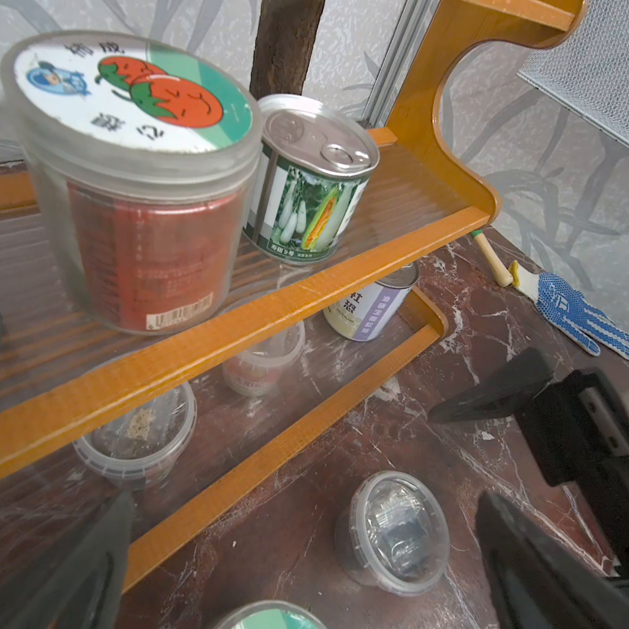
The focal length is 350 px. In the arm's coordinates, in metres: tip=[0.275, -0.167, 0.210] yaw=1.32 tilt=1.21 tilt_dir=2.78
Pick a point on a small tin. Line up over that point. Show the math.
Small tin: pixel (318, 151)
Where the gripper would land: (219, 591)
Gap right in the image ≈ 0.005 m
Gap up in the image ≈ 0.164 m
Image right, in the arm's axes = (cos(yaw), sin(yaw)) = (cos(1.32), sin(1.32)) = (0.248, 0.969)
Image up, in the arm's axes = (-sin(yaw), cos(yaw)) = (-0.969, 0.248)
Move = gap right × image right + gap up × image up = 0.005 × (0.248, 0.969) + 0.164 × (-0.969, 0.248) = (-0.158, 0.046) m
New position = tip + move = (0.275, -0.167) + (-0.158, 0.046) = (0.117, -0.121) m
Length of the move = √((-0.158)² + 0.046²) = 0.165 m
Lined up already (within 0.02 m)? 0.165 ≥ 0.02, so no
